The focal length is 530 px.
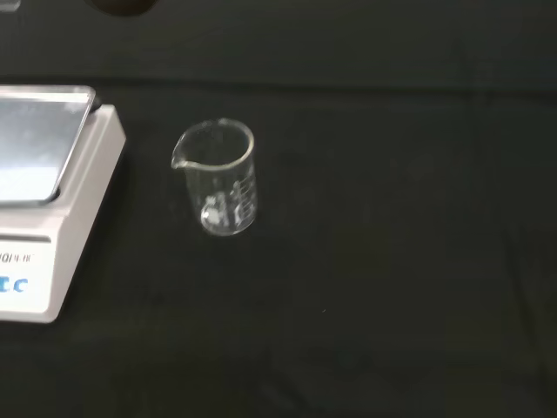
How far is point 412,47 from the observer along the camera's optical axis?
0.729 meters

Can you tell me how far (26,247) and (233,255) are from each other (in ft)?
0.591

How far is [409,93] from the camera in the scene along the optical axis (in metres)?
0.665

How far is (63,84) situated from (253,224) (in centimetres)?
33.4

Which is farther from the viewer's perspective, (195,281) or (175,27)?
(175,27)

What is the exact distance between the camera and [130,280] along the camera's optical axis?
49.3 centimetres

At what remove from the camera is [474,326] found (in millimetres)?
462

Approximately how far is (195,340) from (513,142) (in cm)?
41.5

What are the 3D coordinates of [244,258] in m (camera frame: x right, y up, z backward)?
(-0.035, -0.046, -0.508)

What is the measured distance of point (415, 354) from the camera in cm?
44.6

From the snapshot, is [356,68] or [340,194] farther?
[356,68]

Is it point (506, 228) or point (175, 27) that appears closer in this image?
point (506, 228)

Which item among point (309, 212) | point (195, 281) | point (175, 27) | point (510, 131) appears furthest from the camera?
point (175, 27)

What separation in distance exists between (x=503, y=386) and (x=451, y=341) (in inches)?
2.00

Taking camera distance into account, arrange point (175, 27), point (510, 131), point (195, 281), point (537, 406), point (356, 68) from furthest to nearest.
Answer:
point (175, 27)
point (356, 68)
point (510, 131)
point (195, 281)
point (537, 406)

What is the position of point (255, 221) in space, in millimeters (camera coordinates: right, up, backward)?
(-26, -12, -537)

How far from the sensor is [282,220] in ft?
1.763

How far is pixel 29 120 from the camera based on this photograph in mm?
533

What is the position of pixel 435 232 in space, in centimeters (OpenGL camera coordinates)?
(15.2, -2.3, -52.6)

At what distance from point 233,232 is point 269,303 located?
0.286 feet

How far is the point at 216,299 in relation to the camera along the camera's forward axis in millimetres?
480

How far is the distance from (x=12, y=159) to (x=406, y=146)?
40.7 cm

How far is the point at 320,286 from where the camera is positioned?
1.600 ft
